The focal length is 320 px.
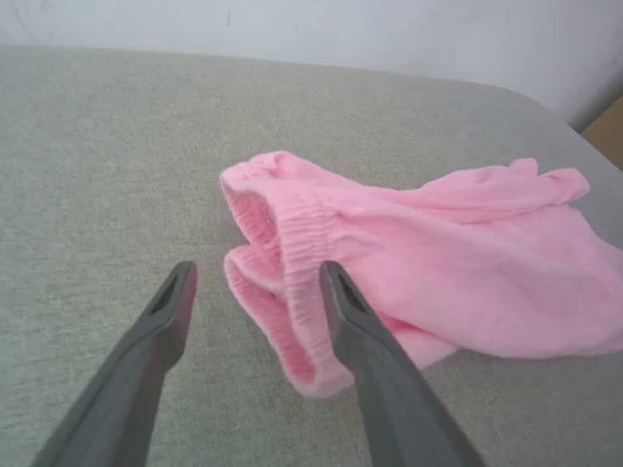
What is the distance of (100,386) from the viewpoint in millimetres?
58

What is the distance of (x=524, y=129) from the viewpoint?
1.424 feet

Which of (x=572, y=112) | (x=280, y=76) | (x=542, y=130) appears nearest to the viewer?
(x=280, y=76)

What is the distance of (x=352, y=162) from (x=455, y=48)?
1.697 ft

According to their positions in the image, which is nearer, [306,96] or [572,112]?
[306,96]

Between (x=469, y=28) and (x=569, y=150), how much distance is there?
1.001 ft

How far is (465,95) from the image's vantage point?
0.457 m

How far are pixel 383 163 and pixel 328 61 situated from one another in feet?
1.185

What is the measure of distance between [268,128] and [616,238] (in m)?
0.348

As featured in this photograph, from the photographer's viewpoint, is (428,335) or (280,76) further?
(280,76)

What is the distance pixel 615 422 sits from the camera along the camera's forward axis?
0.211 metres

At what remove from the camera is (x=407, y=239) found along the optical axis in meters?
0.169

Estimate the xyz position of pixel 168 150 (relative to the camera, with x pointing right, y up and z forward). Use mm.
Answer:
(-98, 57, 208)

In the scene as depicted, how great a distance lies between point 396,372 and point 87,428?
0.058 meters

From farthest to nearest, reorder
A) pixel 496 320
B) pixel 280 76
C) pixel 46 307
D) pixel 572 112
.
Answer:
pixel 572 112 > pixel 280 76 > pixel 496 320 > pixel 46 307

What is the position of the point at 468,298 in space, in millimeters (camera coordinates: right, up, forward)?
(80, -34, 177)

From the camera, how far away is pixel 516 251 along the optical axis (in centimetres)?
19.5

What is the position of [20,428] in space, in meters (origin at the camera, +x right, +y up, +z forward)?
(-0.114, -0.078, 0.110)

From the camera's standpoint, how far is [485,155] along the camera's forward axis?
342mm

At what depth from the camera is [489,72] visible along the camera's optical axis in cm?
70.1

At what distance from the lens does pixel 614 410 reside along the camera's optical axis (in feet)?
0.707

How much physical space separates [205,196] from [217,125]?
79mm

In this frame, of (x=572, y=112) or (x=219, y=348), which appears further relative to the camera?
(x=572, y=112)
